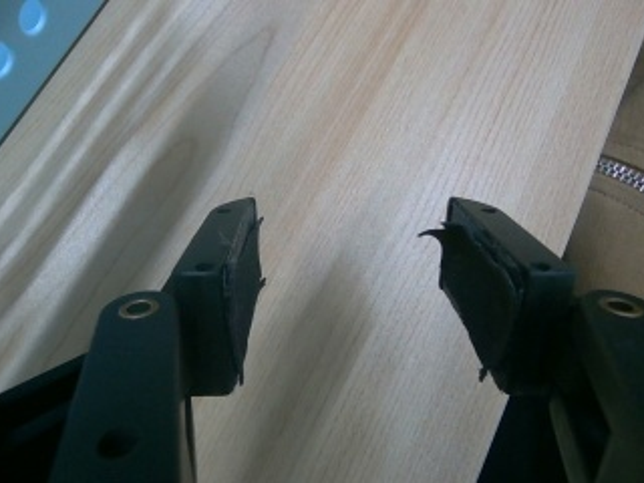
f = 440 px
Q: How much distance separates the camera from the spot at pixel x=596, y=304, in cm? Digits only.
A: 7
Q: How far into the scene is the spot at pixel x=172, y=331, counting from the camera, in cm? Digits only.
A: 7
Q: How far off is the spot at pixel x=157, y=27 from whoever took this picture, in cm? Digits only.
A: 14
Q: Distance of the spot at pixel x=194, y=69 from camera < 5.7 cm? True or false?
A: False
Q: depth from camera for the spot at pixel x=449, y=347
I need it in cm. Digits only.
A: 14
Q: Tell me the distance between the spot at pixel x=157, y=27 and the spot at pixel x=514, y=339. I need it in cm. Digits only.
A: 14
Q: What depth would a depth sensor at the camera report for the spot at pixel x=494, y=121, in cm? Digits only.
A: 16
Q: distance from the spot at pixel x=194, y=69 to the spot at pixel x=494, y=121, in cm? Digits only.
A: 11
